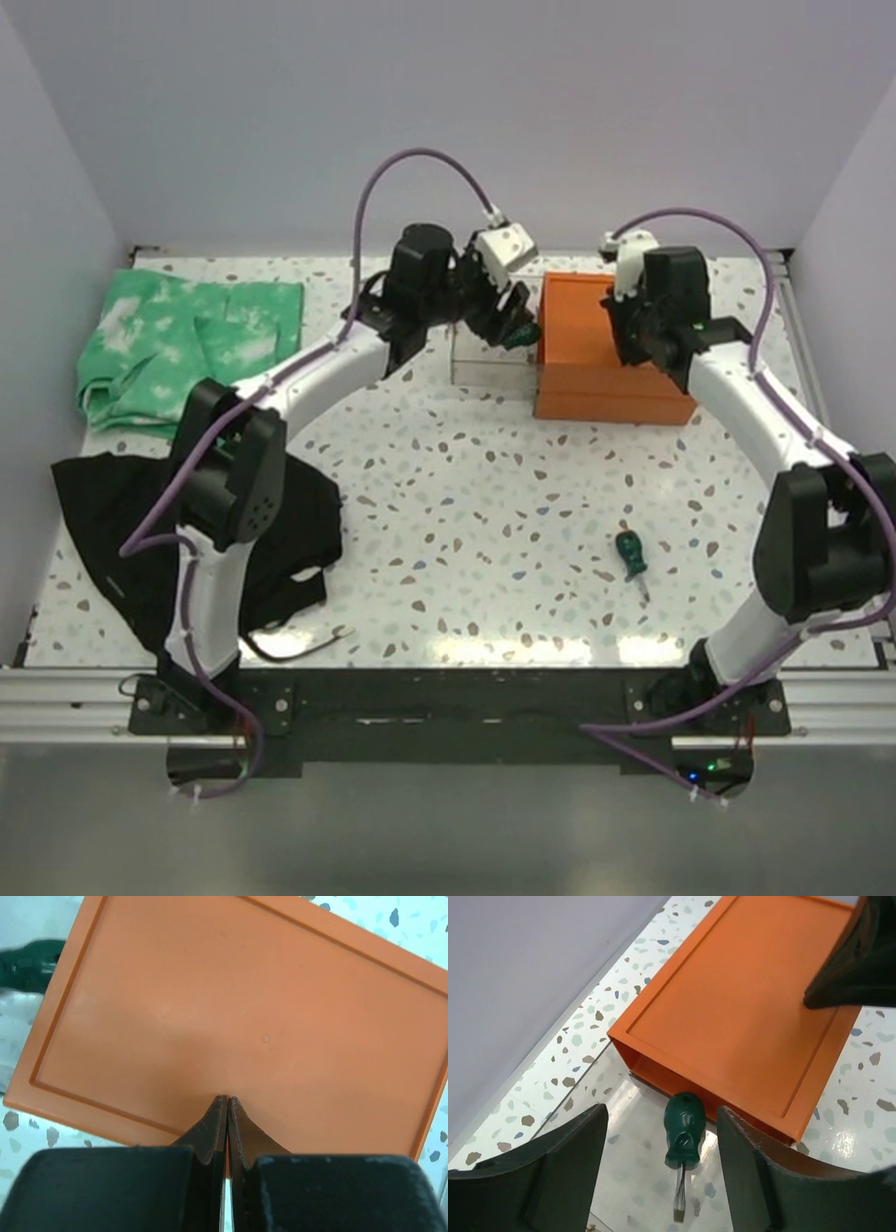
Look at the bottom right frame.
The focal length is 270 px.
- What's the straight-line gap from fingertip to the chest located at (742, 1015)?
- The chest located at (742, 1015) is 114 millimeters away.
